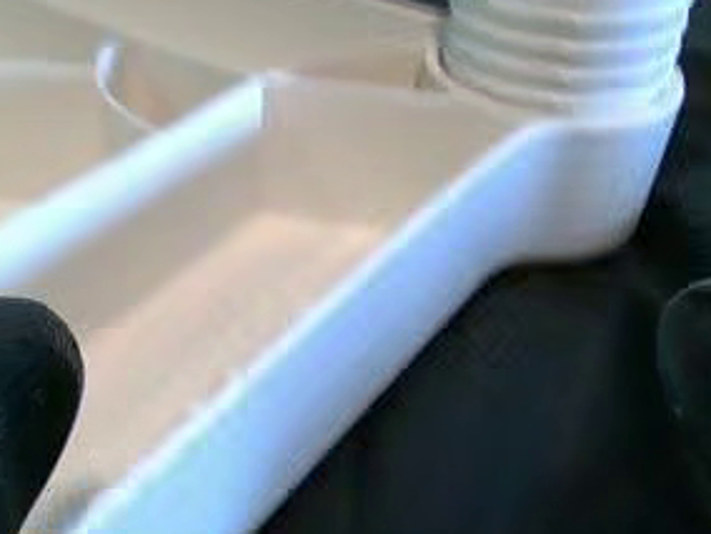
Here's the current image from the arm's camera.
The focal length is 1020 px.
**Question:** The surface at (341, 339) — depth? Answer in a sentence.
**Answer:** I'd estimate 14 centimeters.

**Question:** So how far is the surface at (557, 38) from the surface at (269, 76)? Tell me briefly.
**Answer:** About 6 centimeters, straight-line.

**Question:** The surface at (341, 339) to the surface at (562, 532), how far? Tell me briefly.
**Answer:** Roughly 4 centimeters in a straight line.

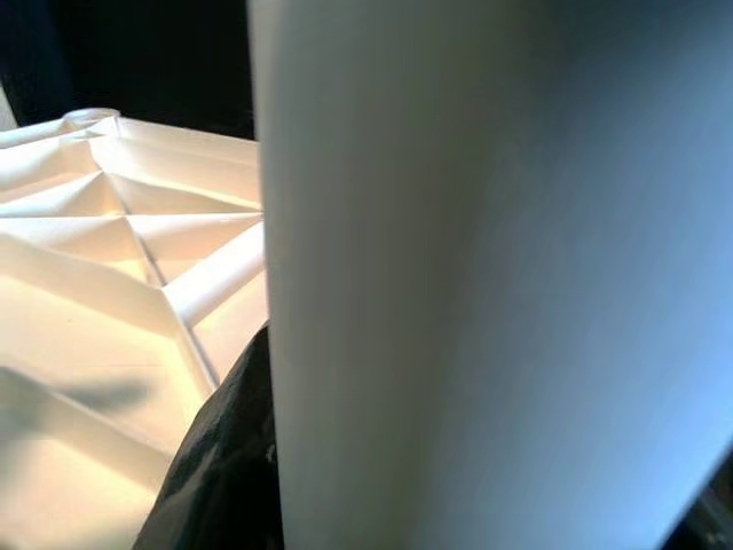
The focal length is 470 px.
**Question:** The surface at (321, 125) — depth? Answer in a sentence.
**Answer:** I'd estimate 5 centimeters.

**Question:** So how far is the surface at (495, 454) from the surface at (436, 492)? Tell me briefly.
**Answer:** About 1 centimeter, straight-line.

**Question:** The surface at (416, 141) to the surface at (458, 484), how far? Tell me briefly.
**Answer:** Roughly 4 centimeters in a straight line.

